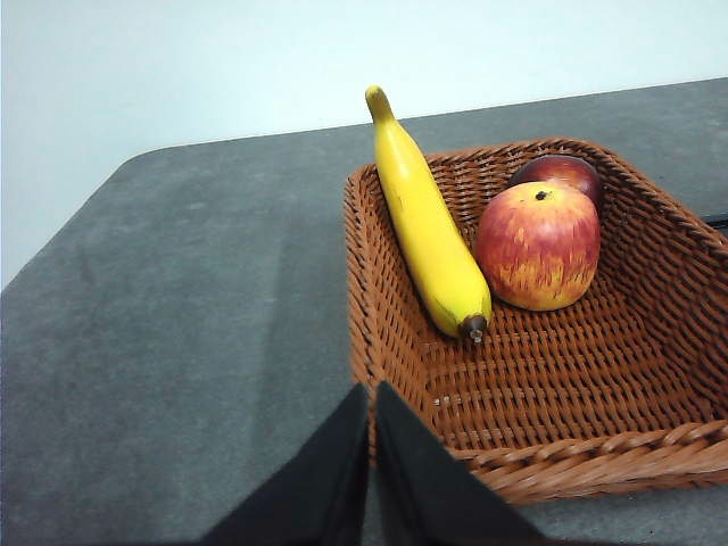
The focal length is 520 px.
The width of the red-and-yellow apple located at (537, 243) is 67 mm.
Edge to edge, the long yellow banana spans 37 mm.
The camera depth at the brown woven wicker basket is 256 mm.
